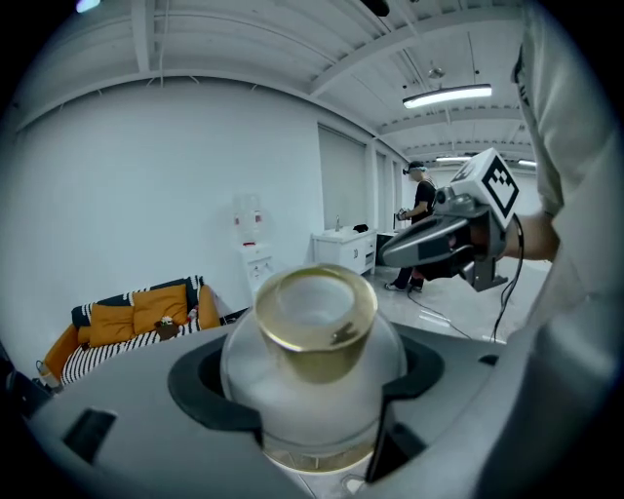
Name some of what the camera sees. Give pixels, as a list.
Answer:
- small container (312, 350)

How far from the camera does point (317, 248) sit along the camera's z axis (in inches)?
83.22

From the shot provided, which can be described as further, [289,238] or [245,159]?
[289,238]

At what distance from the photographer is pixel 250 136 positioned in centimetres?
133.4

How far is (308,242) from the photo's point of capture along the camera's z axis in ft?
6.897

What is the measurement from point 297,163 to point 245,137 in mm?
722

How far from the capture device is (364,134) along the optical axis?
8.416 ft

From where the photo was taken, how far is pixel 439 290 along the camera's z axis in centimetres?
177.0

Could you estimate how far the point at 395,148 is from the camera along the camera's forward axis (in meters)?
3.242

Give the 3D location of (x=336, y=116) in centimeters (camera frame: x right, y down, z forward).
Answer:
(43.6, -234.8, 204.6)

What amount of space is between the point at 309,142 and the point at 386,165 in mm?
2881

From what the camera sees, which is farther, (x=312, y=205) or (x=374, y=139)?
(x=374, y=139)

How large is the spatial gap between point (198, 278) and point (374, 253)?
8.319ft

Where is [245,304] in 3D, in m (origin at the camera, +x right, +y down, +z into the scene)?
(-0.813, 0.669, 1.645)

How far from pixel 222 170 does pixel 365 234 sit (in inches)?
77.10

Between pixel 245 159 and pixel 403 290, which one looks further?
pixel 403 290

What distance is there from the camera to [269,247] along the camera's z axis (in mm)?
1397

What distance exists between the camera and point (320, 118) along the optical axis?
1867 mm
